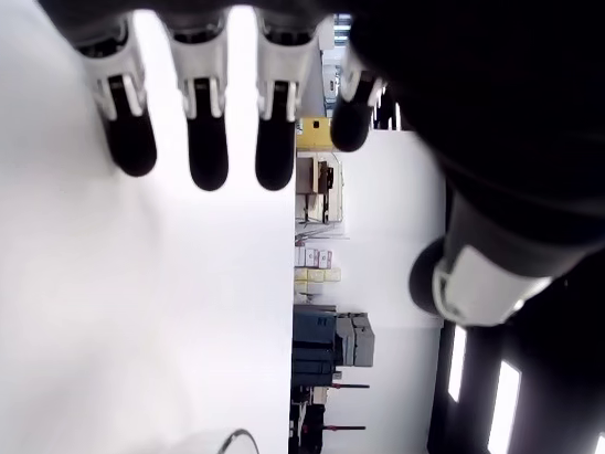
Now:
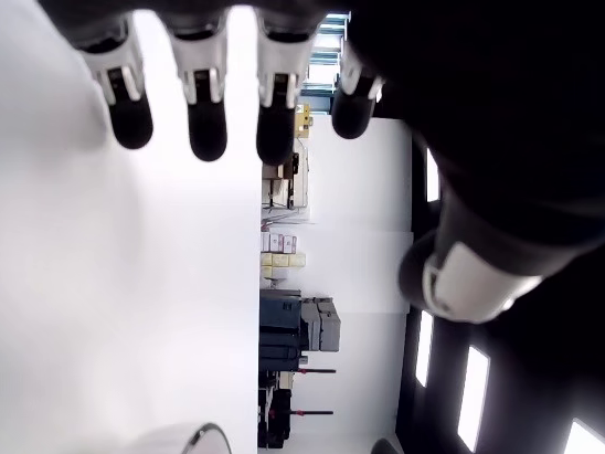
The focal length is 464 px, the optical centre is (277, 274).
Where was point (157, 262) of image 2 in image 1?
[195, 289]
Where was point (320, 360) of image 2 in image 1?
[354, 375]
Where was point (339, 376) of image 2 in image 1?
[373, 391]
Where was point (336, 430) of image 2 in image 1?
[368, 445]
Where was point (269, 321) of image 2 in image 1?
[304, 337]
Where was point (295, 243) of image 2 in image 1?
[330, 258]
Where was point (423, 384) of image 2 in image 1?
[455, 399]
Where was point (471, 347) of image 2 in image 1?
[503, 361]
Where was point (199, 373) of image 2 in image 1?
[232, 388]
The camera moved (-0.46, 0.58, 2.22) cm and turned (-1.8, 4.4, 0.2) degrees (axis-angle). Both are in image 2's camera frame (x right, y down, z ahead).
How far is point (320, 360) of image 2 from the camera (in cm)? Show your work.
In image 1: (354, 375)
Lens distortion: small
Without the rotation = (354, 375) rotated by (1.8, -4.4, -0.2) degrees = (318, 359)
Disparity in x = 318 − 320 = -2 px, too small to triangulate
Depth ≈ 421.7 cm
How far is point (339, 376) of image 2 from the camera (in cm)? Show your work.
In image 1: (373, 391)
Lens distortion: small
Without the rotation = (373, 391) rotated by (1.8, -4.4, -0.2) degrees = (336, 374)
Disparity in x = 336 − 339 = -3 px, too small to triangulate
Depth ≈ 424.2 cm
